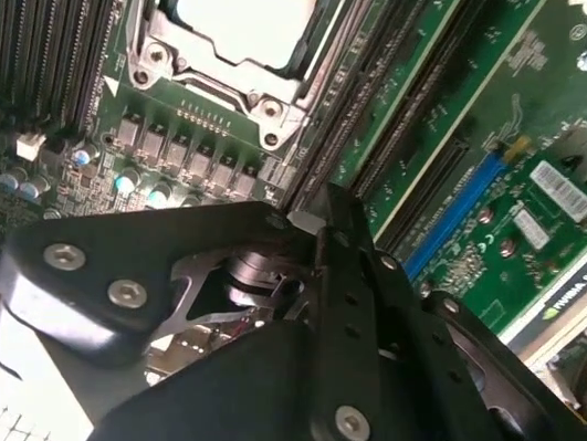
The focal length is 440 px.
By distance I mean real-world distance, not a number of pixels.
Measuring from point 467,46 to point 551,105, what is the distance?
0.146 ft

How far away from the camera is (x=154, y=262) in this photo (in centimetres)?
8.5

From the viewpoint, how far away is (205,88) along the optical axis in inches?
6.71

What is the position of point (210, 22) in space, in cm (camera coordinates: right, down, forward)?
(-2.9, -7.0, 15.6)

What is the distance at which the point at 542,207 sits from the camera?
0.14m

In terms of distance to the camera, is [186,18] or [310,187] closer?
[186,18]

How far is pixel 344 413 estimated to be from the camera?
0.07 metres

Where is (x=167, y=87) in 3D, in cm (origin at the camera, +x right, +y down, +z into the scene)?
(-5.0, -5.2, 17.6)

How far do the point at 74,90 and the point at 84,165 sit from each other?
0.03 meters

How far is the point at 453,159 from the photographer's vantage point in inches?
6.88

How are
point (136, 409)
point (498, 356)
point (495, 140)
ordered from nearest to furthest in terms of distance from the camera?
1. point (136, 409)
2. point (498, 356)
3. point (495, 140)

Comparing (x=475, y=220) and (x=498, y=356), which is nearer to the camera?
(x=498, y=356)

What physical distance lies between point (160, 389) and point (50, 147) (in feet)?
0.48

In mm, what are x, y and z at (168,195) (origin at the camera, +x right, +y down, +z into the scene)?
(-55, -11, 196)

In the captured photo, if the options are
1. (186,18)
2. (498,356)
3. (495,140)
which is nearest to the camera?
(498,356)

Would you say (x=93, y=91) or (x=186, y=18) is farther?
(x=93, y=91)

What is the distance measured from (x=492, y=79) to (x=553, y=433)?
0.423 feet

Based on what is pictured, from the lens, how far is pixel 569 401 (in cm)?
21.8

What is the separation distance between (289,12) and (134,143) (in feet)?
0.27

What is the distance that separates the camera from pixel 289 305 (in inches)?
4.59

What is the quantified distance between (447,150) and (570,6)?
2.52 inches

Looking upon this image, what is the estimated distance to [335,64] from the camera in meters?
0.17

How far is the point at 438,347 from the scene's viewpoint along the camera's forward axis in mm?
91
